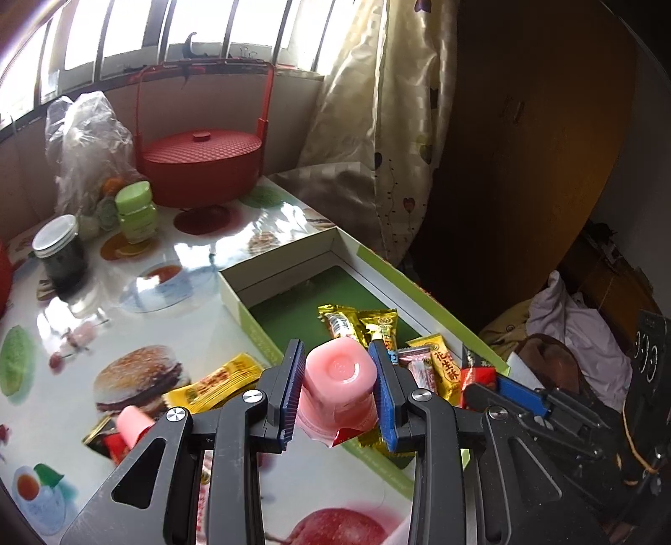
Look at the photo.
In terms of distance from the camera, does the red lidded basket at column 201, row 163 exceed the green jar at column 135, row 212? (Y/N) Y
How far away from the viewer does the yellow packet at column 218, row 384 sit? Reply in plain English. The camera is 153mm from the yellow packet at column 218, row 384.
I'd like the distance from the camera to the tray at column 293, row 256. Reply in plain English. Close to 267mm.
Between point column 388, row 374 and point column 296, row 465, how much farther out is the latter? Reply in plain English. That's about 51mm.
Need depth of the curtain at column 377, row 105 from the camera. Reply in plain English. Its depth is about 498mm.
Does the camera see point column 468, row 149 at a greater distance than point column 334, row 259? (Y/N) Y
